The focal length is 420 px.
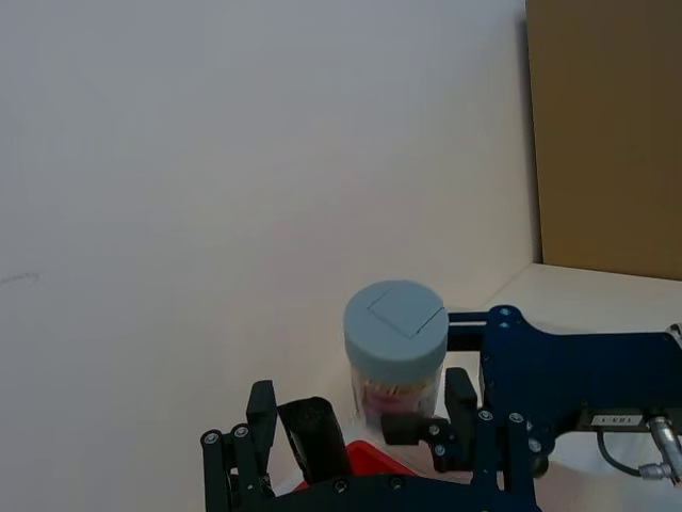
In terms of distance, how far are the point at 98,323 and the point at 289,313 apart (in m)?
0.204

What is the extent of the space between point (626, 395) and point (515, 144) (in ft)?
2.343

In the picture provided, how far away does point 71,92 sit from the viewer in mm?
346

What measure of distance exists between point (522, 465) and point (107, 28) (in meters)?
0.433

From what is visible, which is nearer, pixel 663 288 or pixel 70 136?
pixel 70 136

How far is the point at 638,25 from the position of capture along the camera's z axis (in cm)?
64.3

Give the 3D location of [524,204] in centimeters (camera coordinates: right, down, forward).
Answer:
(37.9, -9.5, 87.2)

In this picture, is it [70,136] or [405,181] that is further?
[405,181]

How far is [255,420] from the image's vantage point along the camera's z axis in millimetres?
165

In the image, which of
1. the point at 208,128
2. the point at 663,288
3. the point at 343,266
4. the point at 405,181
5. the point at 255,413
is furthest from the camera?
the point at 663,288

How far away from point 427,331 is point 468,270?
0.598 meters

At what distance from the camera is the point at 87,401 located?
0.371 m

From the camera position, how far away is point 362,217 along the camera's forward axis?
1.880 ft

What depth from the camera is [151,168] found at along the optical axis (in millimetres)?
391

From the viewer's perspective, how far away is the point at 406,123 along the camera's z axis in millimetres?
612

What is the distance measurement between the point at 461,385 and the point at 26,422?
1.195 feet

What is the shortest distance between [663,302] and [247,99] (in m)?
0.742

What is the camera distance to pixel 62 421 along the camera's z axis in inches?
14.16

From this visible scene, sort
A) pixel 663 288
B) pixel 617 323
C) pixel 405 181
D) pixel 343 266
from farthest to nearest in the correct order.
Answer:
pixel 663 288
pixel 617 323
pixel 405 181
pixel 343 266

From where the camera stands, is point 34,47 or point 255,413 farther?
point 34,47

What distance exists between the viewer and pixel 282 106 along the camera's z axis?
47.7 cm

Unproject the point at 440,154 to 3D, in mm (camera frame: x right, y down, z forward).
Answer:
(156, -153, 671)

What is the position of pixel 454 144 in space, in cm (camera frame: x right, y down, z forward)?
(18.4, -17.4, 69.2)
